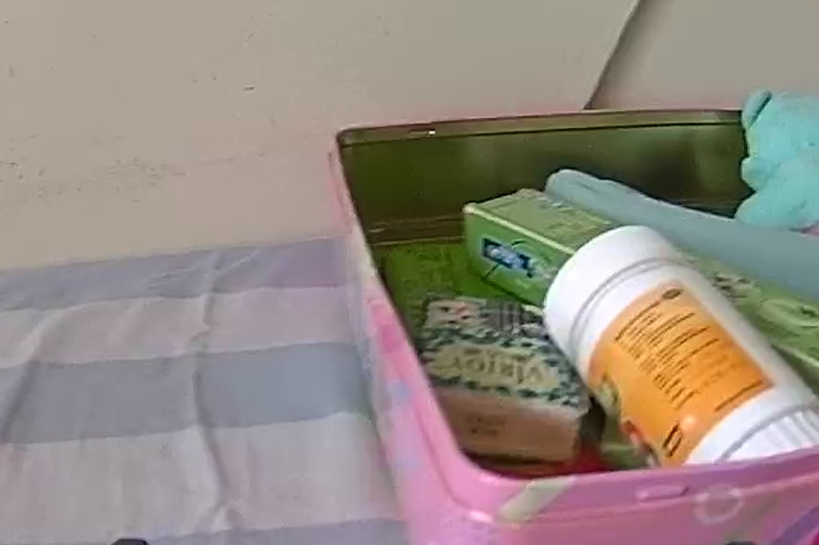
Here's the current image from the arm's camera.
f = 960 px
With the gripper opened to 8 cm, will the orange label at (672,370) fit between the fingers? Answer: Yes
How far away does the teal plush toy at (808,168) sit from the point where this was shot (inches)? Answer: 17.8 in
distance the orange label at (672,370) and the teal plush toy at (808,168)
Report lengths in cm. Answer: 24.4 cm
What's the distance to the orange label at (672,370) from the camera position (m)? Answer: 0.263 m
